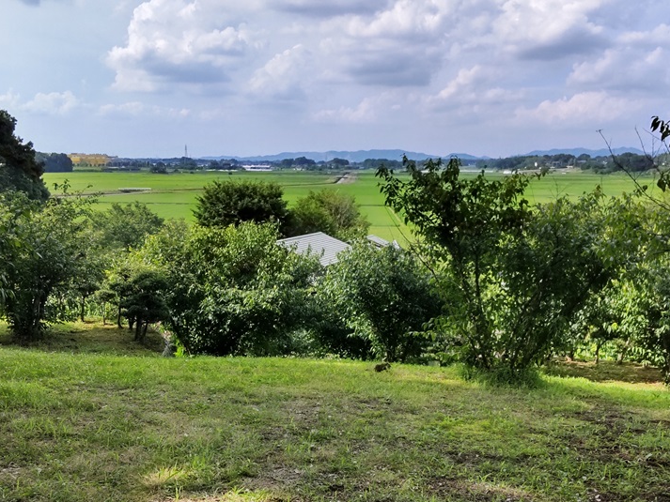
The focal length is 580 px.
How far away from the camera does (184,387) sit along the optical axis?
541 cm

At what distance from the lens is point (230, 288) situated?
1165cm

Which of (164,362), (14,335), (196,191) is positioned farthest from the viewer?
(196,191)

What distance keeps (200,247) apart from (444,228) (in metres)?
8.76

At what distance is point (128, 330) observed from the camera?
1573 centimetres

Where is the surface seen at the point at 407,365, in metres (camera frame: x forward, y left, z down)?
(8.20, -1.03, 1.63)

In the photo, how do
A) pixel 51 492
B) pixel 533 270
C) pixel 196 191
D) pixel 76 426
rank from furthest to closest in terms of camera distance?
1. pixel 196 191
2. pixel 533 270
3. pixel 76 426
4. pixel 51 492

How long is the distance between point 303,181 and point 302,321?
36.3 metres

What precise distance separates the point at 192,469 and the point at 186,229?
14174mm

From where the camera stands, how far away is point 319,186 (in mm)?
45150

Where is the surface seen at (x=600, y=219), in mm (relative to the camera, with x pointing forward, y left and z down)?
(6004, -2779, -334)

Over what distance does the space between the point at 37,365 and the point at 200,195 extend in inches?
1159

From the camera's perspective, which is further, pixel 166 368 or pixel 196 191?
pixel 196 191

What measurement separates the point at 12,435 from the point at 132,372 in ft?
7.91

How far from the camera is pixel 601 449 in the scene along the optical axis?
3821mm

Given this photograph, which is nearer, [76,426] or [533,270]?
[76,426]

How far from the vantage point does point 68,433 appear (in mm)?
3821

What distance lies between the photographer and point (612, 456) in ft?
12.1

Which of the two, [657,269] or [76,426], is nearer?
[76,426]

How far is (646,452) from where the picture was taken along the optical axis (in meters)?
3.75

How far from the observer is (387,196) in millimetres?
6406

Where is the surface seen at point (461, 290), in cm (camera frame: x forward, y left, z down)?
(639, -141, 44)

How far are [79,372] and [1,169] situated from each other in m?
23.0
